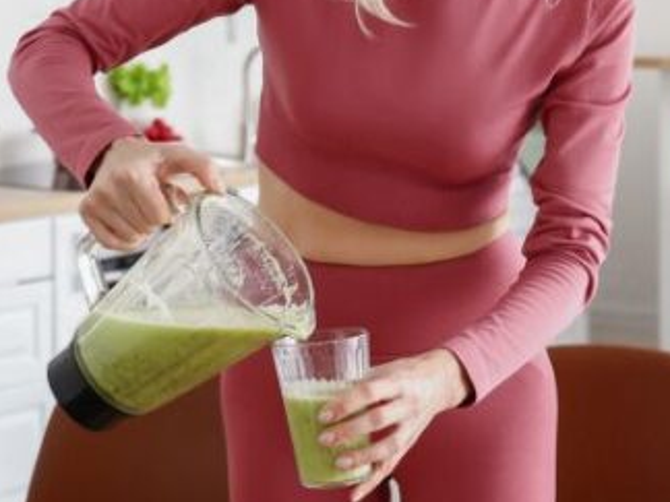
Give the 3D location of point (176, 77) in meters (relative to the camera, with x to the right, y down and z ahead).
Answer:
(-0.43, -0.47, 5.55)

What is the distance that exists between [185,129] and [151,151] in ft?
13.3

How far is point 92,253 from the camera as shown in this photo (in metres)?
1.59

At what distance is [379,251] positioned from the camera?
1.87m

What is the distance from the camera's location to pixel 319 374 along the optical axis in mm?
1442

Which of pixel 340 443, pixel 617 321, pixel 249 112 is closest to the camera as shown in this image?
pixel 340 443

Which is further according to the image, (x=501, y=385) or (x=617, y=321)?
(x=617, y=321)

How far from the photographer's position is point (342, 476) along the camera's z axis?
1459 mm

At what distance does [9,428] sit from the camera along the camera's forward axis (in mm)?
4189

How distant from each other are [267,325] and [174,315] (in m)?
0.07

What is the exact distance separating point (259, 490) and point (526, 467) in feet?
0.80

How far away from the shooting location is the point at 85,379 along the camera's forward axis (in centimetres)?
150

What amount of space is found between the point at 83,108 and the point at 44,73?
8 cm

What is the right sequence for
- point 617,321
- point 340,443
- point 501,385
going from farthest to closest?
1. point 617,321
2. point 501,385
3. point 340,443

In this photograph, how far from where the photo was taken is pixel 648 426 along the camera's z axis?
205 centimetres

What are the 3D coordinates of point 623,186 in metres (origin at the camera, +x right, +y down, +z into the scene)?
(0.99, -0.22, 7.07)

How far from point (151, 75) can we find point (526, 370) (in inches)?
138

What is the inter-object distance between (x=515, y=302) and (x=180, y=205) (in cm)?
35

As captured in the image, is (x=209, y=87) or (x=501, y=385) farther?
(x=209, y=87)

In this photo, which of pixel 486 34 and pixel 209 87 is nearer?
pixel 486 34

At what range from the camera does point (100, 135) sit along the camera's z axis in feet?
5.50

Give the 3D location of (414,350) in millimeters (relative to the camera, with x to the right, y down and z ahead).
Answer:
(72, 90, 1870)

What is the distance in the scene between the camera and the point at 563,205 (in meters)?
1.83
